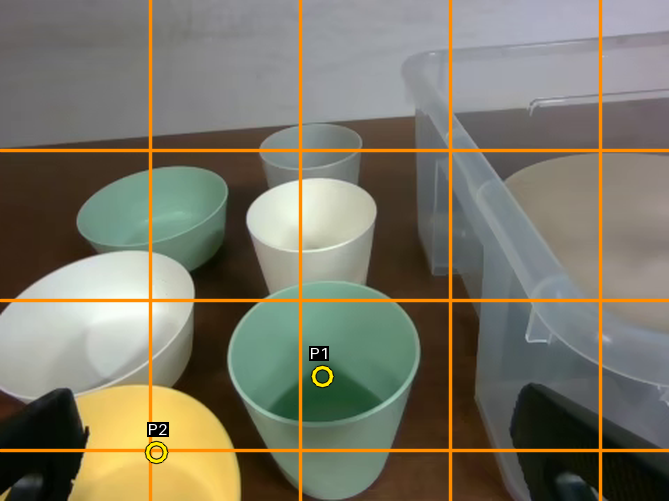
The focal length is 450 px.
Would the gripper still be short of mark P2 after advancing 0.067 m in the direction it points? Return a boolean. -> true
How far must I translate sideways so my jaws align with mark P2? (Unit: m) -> left: 0.075 m
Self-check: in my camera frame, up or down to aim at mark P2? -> down
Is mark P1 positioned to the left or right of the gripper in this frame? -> right
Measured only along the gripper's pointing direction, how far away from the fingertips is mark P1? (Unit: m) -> around 0.120 m
